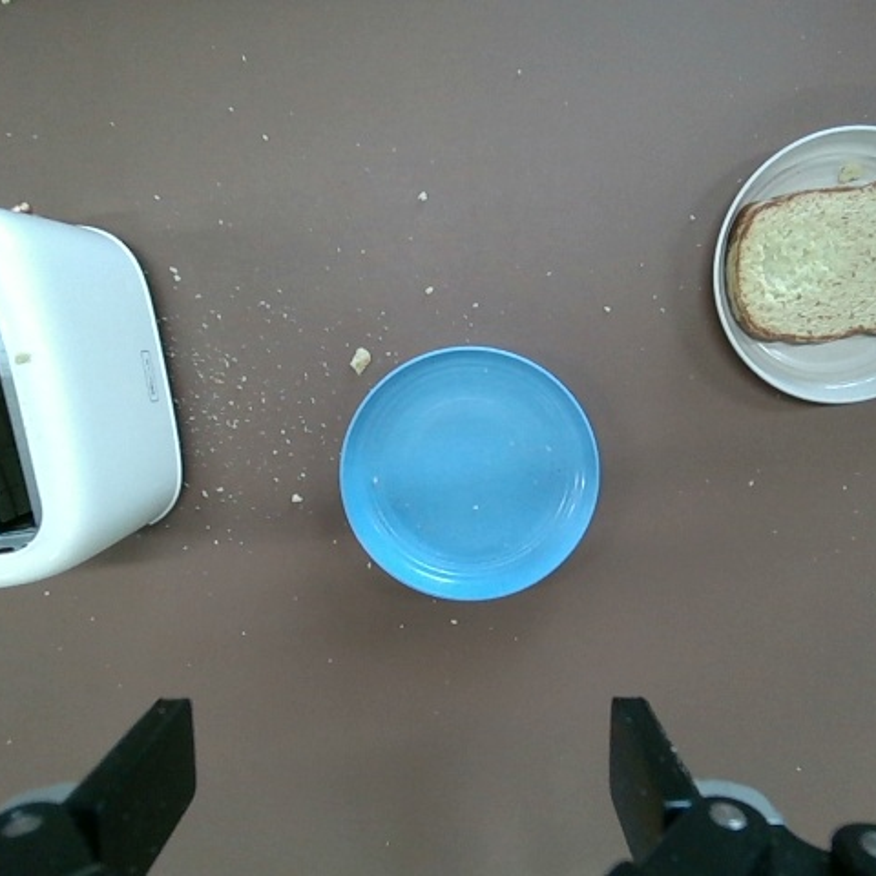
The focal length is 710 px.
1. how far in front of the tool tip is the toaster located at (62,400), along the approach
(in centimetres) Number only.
24.3
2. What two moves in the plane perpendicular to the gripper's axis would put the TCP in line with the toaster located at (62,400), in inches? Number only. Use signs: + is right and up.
-8.3, 2.6
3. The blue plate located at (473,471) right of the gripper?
yes
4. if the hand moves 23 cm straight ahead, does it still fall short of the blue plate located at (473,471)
yes
